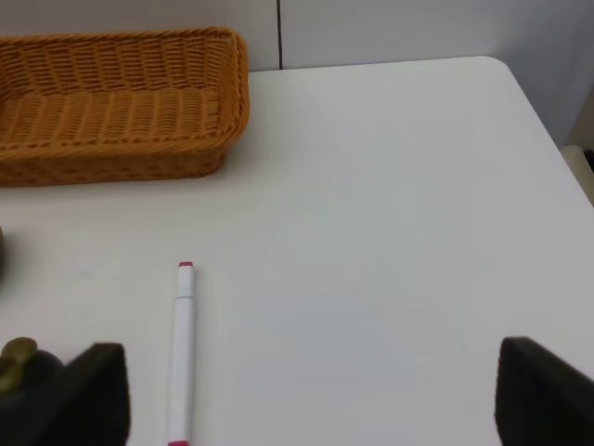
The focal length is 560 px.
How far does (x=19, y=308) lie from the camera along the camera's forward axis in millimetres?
452

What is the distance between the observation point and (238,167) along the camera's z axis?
1.849ft

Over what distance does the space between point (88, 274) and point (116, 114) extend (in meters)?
0.21

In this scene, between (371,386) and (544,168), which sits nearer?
(371,386)

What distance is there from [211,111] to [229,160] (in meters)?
0.07

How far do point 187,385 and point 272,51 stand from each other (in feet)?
1.39

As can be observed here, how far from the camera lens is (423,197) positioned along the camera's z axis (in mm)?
525

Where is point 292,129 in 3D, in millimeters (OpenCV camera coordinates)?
(-2, -103, 604)

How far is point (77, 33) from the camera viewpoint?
0.61m

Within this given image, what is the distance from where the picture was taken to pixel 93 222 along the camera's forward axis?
20.31 inches

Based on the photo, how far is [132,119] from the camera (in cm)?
60.0

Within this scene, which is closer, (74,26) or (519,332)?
(519,332)

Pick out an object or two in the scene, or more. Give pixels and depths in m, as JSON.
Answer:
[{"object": "marker", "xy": [181, 353], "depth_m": 0.407}]

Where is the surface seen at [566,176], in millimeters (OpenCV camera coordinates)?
(259, -47, 538)

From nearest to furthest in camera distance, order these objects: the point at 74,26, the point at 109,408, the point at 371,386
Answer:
1. the point at 109,408
2. the point at 371,386
3. the point at 74,26

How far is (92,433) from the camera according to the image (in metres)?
0.10

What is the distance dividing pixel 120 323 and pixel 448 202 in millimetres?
306

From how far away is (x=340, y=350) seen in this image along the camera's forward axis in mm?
416
